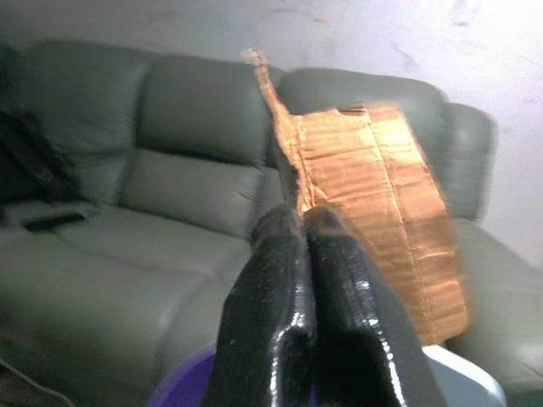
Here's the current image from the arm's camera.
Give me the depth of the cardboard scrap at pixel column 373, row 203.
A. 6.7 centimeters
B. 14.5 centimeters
B.
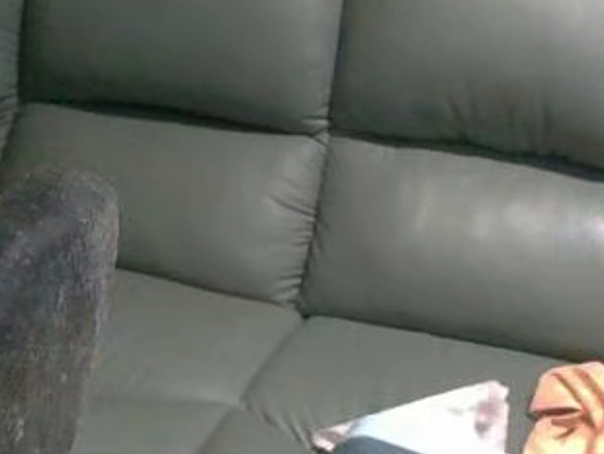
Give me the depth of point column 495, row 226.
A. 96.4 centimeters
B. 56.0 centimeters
A.
